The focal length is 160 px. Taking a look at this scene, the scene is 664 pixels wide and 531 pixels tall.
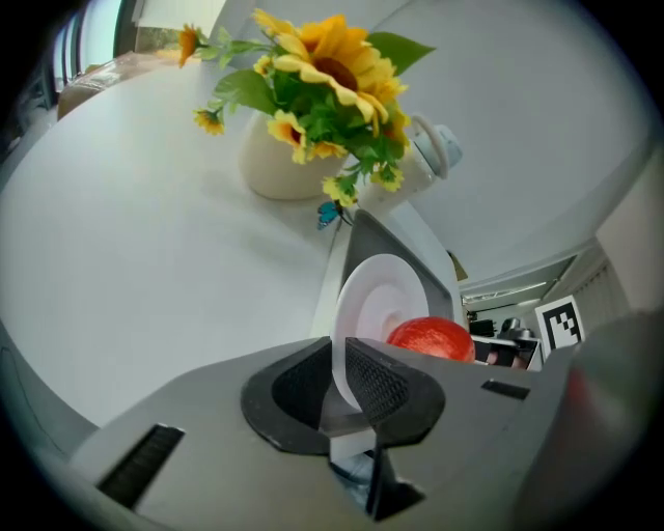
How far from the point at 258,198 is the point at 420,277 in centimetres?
31.1

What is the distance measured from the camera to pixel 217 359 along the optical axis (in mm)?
92

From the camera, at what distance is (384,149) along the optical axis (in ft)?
0.319

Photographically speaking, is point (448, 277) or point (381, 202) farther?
point (448, 277)

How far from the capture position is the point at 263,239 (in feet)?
0.485

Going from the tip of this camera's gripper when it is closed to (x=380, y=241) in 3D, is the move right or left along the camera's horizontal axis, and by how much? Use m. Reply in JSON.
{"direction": "right", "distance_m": 0.065}

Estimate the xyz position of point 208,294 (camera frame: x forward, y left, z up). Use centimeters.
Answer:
(10.4, 10.0, -2.4)

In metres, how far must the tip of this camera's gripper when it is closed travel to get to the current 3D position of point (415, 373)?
0.059

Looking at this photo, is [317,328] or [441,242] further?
[441,242]

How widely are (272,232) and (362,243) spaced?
4.64 inches

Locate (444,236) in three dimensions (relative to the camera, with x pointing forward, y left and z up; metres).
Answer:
(0.761, -0.615, 0.149)

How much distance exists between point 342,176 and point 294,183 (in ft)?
0.232

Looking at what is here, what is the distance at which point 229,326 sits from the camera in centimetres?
10.7

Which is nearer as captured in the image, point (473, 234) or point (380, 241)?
point (380, 241)

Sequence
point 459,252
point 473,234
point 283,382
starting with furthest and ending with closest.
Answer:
point 459,252
point 473,234
point 283,382

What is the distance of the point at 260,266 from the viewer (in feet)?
0.456

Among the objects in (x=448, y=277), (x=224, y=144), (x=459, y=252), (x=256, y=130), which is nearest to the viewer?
(x=256, y=130)

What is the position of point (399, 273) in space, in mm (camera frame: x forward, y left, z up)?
(157, -69, -10)

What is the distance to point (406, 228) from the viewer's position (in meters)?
0.376

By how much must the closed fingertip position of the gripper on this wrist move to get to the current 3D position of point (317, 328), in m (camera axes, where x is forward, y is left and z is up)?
(0.030, 0.023, -0.008)

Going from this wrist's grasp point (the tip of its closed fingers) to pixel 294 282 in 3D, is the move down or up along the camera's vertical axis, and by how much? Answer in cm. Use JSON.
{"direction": "up", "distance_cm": 3.4}

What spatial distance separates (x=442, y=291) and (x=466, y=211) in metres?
0.511

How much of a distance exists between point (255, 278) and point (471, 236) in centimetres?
105.4

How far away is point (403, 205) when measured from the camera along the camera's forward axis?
1.398 feet

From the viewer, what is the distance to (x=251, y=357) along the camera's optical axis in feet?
0.242

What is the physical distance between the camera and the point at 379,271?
0.483 feet

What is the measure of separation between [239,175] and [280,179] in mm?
55
